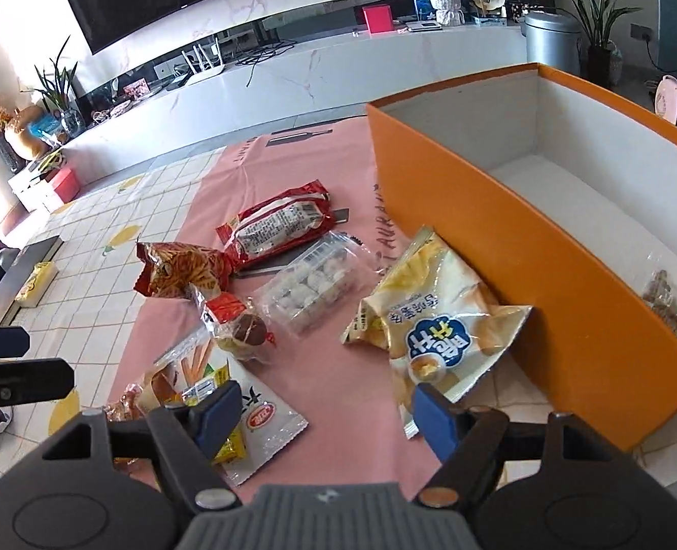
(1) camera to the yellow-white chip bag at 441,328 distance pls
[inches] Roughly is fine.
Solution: 9
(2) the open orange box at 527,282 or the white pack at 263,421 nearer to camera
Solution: open orange box
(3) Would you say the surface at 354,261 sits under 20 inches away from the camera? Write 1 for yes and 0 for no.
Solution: 1
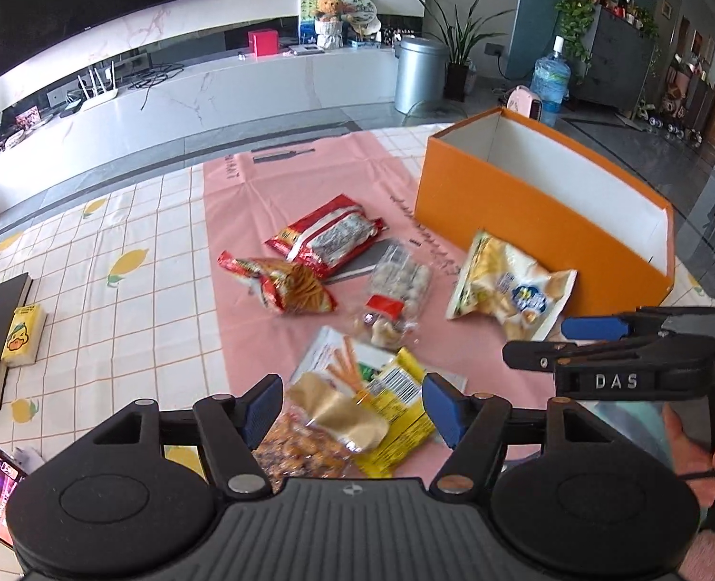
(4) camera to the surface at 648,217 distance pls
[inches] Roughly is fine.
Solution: 15
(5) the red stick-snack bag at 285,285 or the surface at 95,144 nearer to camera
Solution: red stick-snack bag at 285,285
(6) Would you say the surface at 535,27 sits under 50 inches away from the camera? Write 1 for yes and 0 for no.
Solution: 0
